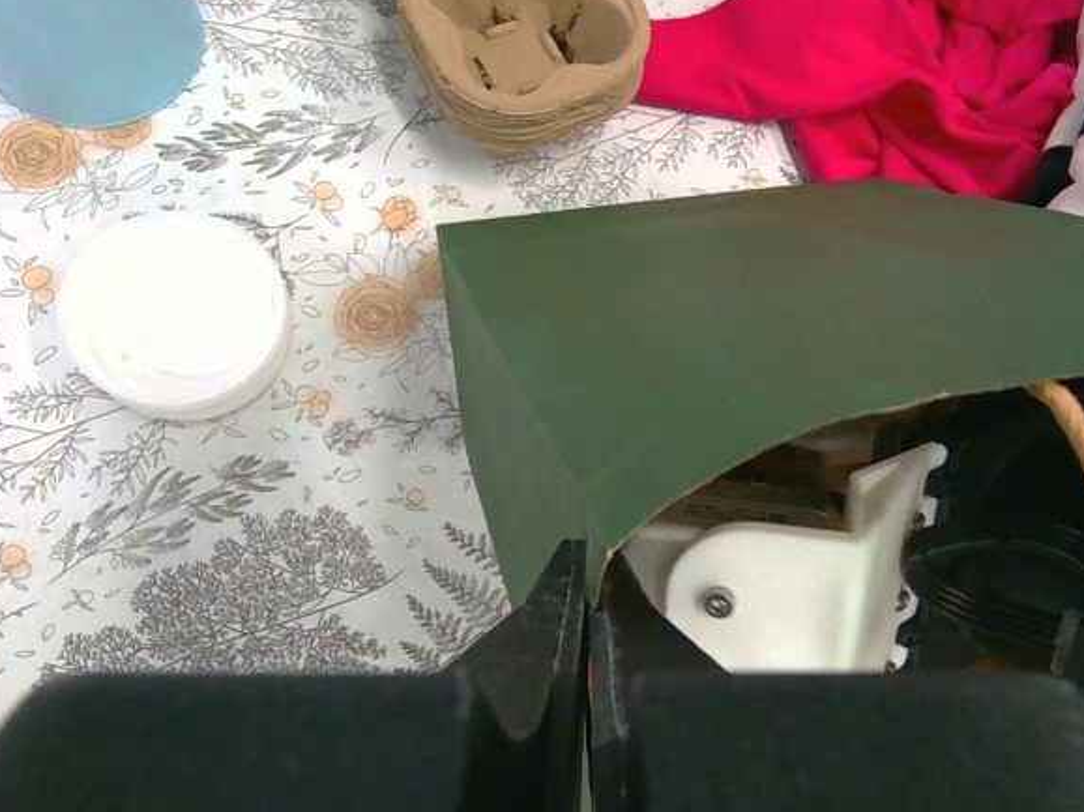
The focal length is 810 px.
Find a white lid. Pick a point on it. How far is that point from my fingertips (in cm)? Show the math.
Where the fingertips would meet: at (592, 548), depth ~ 14.9 cm
White lid: at (173, 311), depth ~ 35.5 cm
Forward = object depth - fingertip depth = 35.5 - 14.9 = 20.6 cm
Right of the fingertips ~ -19.0 cm
Down from the fingertips ~ -7.9 cm
Straight-line distance = sqrt(forward**2 + right**2 + down**2) = sqrt(20.6**2 + (-19.0)**2 + (-7.9)**2) = 29.1 cm
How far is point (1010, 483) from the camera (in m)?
0.178
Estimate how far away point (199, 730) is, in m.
0.033
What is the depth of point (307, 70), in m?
0.420
